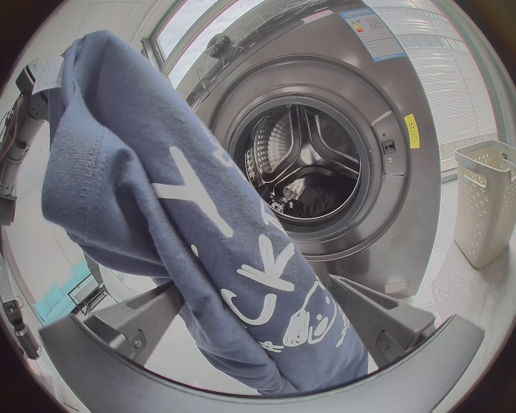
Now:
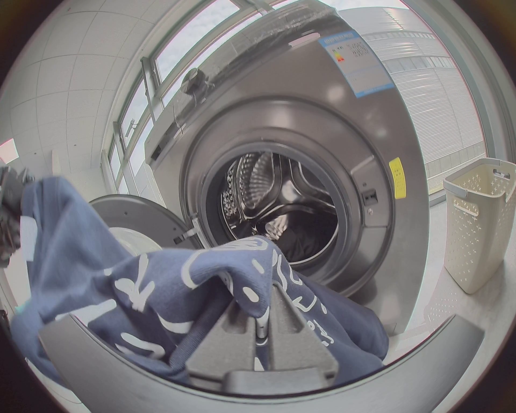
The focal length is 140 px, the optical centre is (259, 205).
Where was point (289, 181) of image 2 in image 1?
[307, 145]
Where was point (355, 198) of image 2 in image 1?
[376, 147]
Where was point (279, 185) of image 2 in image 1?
[298, 148]
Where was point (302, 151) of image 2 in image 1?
[327, 103]
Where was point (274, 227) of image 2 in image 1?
[293, 191]
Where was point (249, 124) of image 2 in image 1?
[277, 81]
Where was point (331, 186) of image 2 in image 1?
[354, 133]
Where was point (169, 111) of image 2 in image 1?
[193, 74]
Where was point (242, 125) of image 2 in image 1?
[271, 82]
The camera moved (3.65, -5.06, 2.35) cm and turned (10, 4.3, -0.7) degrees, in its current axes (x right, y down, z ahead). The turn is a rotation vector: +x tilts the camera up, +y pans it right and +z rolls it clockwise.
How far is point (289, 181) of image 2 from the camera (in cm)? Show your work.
In image 1: (307, 145)
Lens distortion: too large to triangulate
Estimated depth ≈ 49.8 cm
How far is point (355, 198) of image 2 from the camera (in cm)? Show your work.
In image 1: (376, 147)
Lens distortion: too large to triangulate
Estimated depth ≈ 18.2 cm
